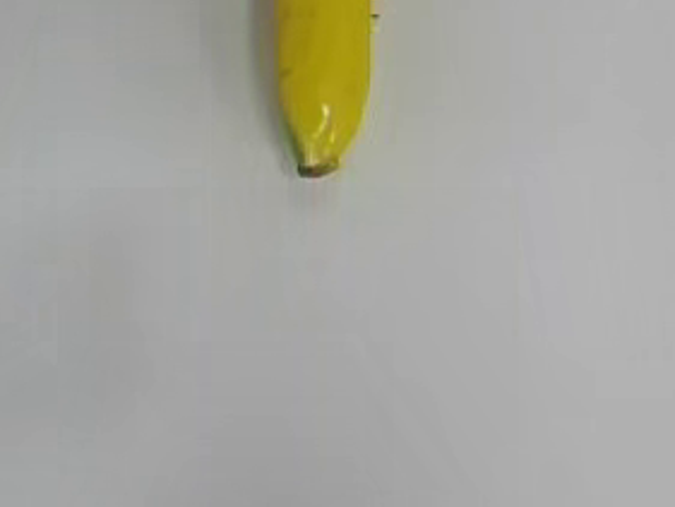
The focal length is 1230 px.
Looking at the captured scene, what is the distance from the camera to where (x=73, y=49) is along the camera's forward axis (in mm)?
435

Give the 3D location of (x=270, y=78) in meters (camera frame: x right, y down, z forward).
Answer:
(-0.024, -0.062, 0.434)

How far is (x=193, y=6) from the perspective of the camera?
17.33 inches

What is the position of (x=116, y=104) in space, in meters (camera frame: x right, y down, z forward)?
(-0.077, -0.052, 0.430)

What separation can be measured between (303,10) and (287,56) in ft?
0.053

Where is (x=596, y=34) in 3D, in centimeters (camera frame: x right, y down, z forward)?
(9.5, -8.0, 44.2)

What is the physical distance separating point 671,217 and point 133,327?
18.7 cm

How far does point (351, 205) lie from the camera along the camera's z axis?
1.387 feet

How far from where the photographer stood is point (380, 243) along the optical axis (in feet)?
1.376

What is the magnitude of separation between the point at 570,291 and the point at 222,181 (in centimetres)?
12.4

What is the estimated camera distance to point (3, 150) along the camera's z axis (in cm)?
42.4

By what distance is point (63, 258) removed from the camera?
1.362 ft

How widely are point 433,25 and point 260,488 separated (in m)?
0.172

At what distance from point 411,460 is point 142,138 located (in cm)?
14.2

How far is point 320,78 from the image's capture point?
39.9 centimetres

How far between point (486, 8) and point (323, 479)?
177mm

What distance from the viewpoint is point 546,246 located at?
0.421m

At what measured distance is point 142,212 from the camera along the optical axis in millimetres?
420
